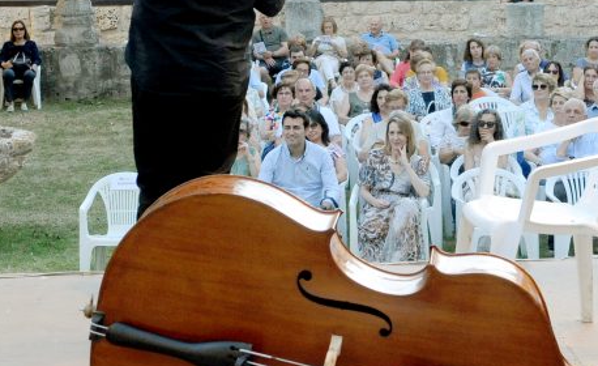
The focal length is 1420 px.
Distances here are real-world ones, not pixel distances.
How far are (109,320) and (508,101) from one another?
7878 millimetres

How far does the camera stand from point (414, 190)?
27.3 feet

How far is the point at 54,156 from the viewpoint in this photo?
12.9 metres

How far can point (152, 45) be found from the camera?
168 inches

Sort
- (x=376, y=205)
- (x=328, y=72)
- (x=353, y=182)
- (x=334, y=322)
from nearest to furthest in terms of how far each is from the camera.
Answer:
(x=334, y=322) < (x=376, y=205) < (x=353, y=182) < (x=328, y=72)

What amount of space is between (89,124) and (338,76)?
118 inches

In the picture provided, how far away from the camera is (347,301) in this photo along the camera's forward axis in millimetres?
3441

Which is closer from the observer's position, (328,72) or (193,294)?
(193,294)

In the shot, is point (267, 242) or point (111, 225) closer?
point (267, 242)

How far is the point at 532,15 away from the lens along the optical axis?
55.6ft

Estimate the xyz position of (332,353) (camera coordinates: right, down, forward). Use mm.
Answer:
(79, 402, 3380)

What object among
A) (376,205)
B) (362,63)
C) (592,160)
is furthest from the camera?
(362,63)

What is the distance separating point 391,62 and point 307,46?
1.28 metres

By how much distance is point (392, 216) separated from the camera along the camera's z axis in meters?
8.26

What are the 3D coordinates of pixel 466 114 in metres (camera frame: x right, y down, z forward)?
(1.12, -0.46, 9.45)

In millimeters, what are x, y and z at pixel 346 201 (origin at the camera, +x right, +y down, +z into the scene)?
(329, 130, 9824)

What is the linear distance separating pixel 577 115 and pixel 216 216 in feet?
19.1

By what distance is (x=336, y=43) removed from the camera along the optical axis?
14.6 m

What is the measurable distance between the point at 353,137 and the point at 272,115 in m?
0.82

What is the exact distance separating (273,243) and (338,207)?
475cm

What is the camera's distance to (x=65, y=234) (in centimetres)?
995

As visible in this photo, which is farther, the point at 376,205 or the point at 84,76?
the point at 84,76

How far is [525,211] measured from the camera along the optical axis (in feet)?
15.8
